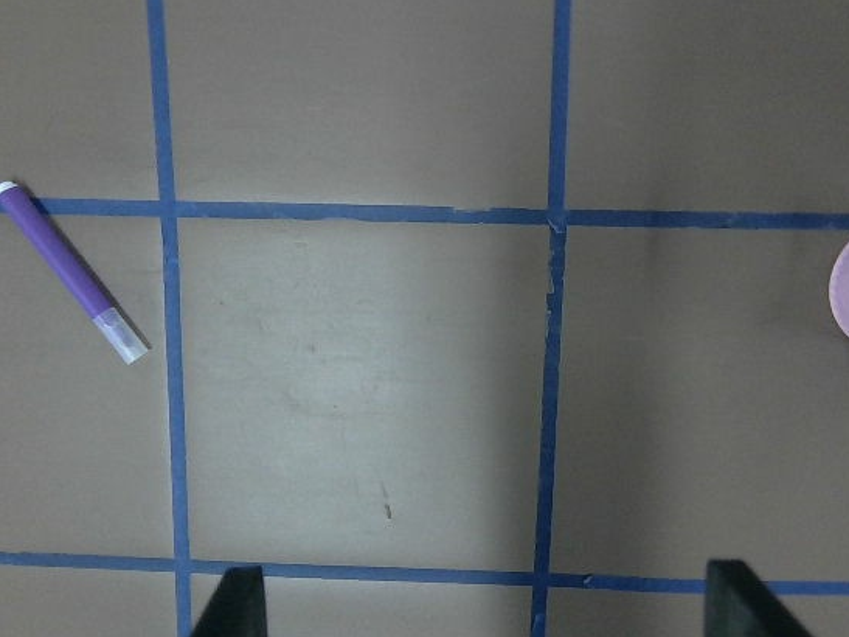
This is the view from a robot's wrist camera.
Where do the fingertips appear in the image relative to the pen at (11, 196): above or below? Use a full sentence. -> In the image, the fingertips are below the pen at (11, 196).
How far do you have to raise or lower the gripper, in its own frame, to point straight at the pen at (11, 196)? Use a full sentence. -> The gripper's vertical error to the pen at (11, 196), expressed in its own frame, is 10.0 centimetres up.
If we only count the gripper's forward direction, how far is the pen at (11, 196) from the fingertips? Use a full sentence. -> Along the tool axis, the pen at (11, 196) sits beyond the tool tip by 29.1 centimetres.
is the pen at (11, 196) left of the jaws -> yes
